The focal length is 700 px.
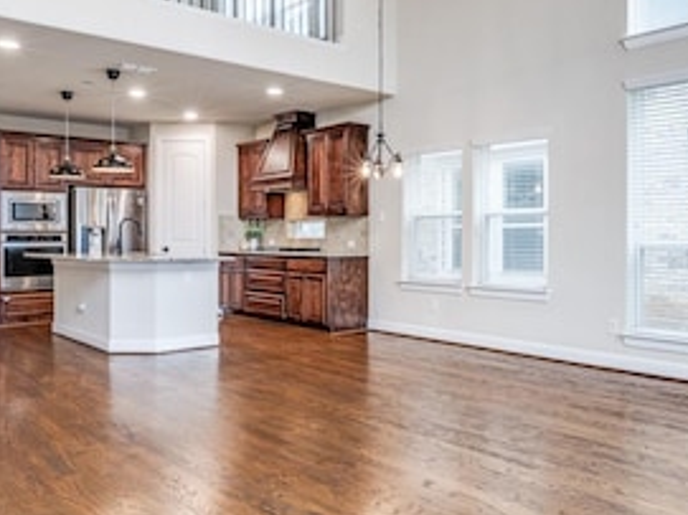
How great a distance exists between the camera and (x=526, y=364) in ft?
18.9

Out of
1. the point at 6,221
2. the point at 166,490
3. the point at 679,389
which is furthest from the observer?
the point at 6,221

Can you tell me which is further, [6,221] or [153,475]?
[6,221]

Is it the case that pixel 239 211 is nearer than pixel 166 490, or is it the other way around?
pixel 166 490

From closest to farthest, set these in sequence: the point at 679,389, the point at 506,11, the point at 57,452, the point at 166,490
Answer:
the point at 166,490 → the point at 57,452 → the point at 679,389 → the point at 506,11

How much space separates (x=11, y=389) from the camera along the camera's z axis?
507cm

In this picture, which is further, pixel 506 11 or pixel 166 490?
pixel 506 11

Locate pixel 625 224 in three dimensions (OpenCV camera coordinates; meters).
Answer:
(2.23, -0.26, 5.28)

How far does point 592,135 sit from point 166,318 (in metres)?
4.05

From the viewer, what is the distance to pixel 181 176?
10.1 metres

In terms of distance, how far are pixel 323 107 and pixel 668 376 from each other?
5.13m

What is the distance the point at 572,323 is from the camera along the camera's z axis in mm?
5749

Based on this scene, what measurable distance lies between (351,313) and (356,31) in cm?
309

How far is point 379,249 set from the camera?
7.98m

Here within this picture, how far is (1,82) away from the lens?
7444 mm

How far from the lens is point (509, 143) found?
6342mm

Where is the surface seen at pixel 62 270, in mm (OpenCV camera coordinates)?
(-2945, 118, 7890)

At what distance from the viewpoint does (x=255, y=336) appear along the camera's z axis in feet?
25.0

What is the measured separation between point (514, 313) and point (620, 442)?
283cm

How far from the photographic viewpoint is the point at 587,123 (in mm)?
5557

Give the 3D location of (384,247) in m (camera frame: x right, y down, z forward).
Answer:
(0.50, -0.13, 7.91)

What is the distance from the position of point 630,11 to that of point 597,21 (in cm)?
30

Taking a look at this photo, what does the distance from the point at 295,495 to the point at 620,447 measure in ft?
5.50
